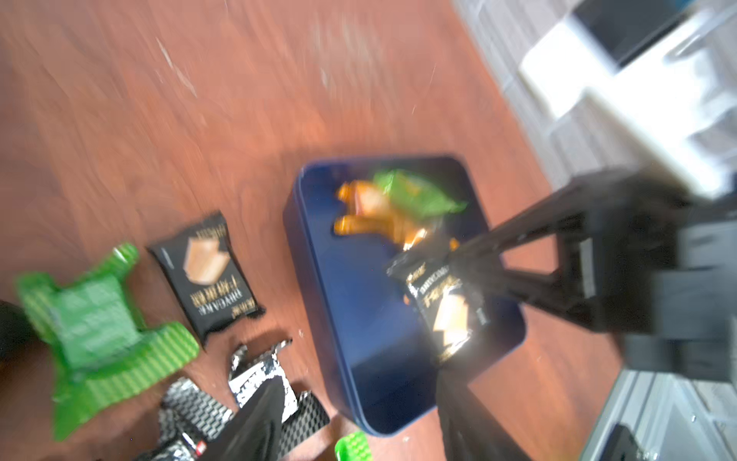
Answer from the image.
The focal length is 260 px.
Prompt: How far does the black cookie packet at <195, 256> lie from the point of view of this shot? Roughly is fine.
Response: 187mm

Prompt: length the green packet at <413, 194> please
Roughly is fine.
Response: 86mm

